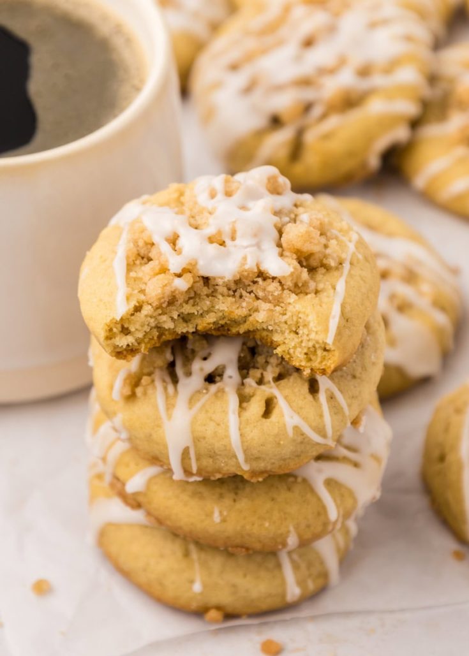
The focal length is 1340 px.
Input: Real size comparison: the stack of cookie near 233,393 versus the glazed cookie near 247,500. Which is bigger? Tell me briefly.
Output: bigger is the stack of cookie
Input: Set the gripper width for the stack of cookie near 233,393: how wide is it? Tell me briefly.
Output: That'd be about 6.6 centimetres.
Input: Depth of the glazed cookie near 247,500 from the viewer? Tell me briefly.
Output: About 33.8 centimetres.
